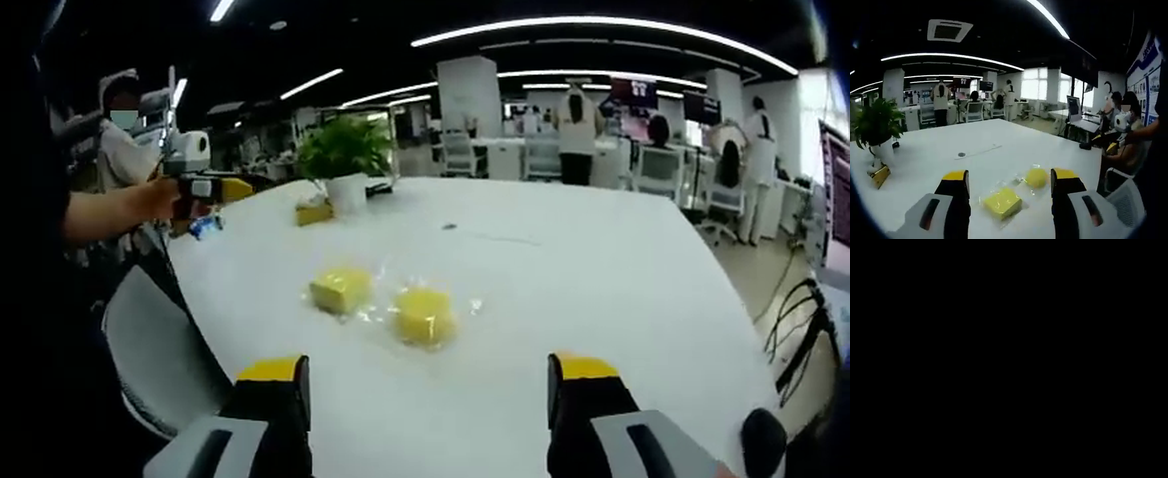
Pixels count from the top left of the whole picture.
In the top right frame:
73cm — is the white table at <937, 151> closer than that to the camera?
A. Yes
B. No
A.

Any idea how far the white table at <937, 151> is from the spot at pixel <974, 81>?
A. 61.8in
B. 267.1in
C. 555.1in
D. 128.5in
B.

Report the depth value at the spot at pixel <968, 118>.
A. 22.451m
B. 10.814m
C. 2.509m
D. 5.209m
C.

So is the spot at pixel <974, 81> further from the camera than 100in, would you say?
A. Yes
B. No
A.

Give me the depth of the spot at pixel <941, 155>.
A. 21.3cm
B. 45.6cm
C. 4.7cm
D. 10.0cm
B.

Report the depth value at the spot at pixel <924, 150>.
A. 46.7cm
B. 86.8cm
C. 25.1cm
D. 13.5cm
A.

